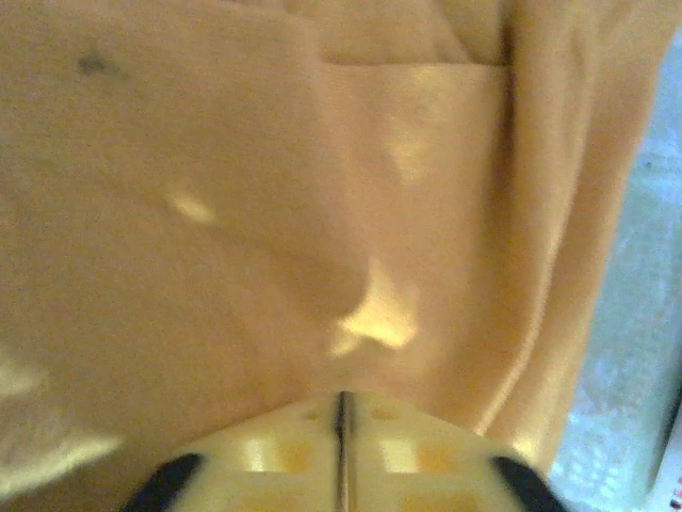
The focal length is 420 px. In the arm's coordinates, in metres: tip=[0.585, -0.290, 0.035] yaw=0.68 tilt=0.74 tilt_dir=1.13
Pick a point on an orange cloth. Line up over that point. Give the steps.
Orange cloth: at (273, 203)
Spot straight below the gripper: (329, 376)
Error right in the picture ≈ -0.014 m
Error up in the picture ≈ 0.042 m
Picture right, in the arm's axes = (cos(yaw), sin(yaw)) = (cos(0.68), sin(0.68)) = (0.778, 0.629)
Picture up, in the arm's axes = (-sin(yaw), cos(yaw)) = (-0.629, 0.778)
Move = error right × picture right + error up × picture up = -0.014 × (0.778, 0.629) + 0.042 × (-0.629, 0.778) = (-0.037, 0.024) m
Target = tip + move = (0.585, -0.290) + (-0.037, 0.024) = (0.548, -0.266) m
Distance to move = √((-0.037)² + 0.024²) = 0.044 m
Lined up before the move (within 0.02 m)? 0.044 ≥ 0.02, so no
